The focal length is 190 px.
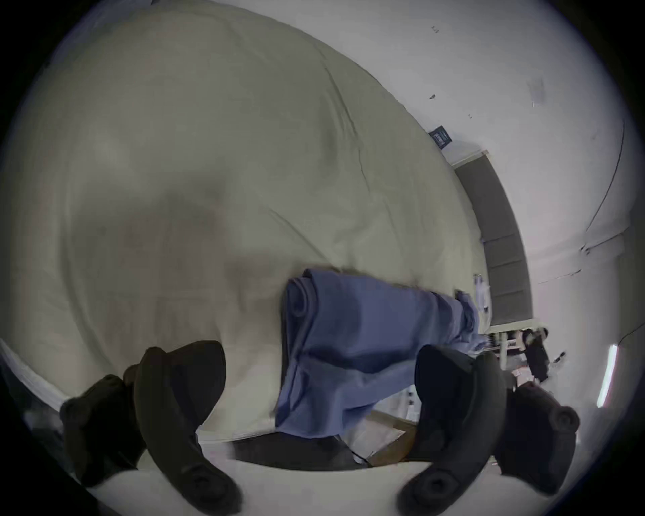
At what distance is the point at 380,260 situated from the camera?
21.1cm

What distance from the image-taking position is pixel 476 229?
85.2 cm

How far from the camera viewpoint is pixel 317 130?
199mm

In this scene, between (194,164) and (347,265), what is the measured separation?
15.5 centimetres

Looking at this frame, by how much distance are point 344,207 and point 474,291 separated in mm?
763

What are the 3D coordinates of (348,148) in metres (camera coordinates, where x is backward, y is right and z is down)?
(-0.228, 0.035, -0.149)

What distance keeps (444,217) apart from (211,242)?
56.2 centimetres

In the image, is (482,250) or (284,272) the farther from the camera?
(482,250)

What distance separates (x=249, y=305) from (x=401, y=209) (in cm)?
26.2

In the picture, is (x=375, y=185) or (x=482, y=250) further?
(x=482, y=250)

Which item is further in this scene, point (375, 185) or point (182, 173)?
point (375, 185)

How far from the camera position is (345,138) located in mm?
230

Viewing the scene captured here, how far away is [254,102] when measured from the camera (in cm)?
15.2

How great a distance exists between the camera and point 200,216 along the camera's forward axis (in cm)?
10.7

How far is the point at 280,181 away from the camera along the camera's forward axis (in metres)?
0.151

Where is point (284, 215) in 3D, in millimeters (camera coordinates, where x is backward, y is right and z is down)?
(-148, -31, -34)

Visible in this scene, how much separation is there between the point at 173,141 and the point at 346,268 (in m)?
0.186

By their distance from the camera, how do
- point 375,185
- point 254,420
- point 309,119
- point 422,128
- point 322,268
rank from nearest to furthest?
point 254,420
point 322,268
point 309,119
point 375,185
point 422,128

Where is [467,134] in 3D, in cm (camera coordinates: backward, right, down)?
(-86.8, 98.4, -84.9)

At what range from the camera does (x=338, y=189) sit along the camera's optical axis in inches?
7.61

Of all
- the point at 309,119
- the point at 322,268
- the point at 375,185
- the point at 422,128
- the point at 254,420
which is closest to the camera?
the point at 254,420

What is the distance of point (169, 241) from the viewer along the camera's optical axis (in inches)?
3.63
